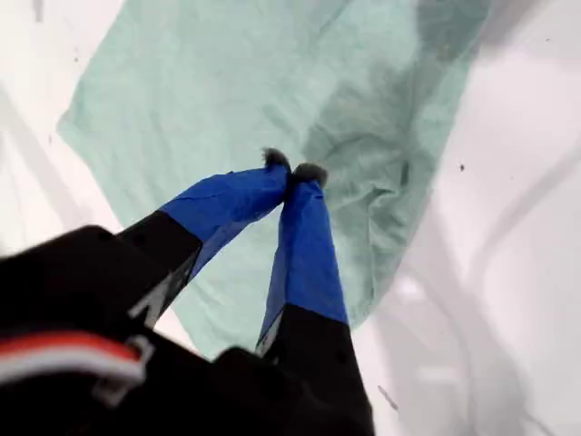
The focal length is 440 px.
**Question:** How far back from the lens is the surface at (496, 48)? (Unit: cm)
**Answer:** 24.6cm.

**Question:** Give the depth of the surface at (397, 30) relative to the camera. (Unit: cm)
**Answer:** 26.5cm.

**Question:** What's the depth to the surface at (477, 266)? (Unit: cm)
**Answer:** 27.0cm.

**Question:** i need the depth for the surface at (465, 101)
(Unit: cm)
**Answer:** 25.8cm.

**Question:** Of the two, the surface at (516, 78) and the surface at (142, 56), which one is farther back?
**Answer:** The surface at (142, 56).

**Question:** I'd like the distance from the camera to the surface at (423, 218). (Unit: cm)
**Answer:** 28.1cm.

